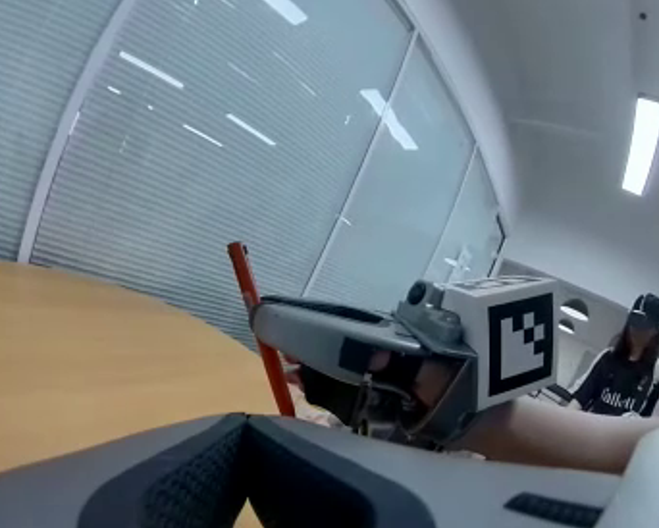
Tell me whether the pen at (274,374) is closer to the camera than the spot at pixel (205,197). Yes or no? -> yes
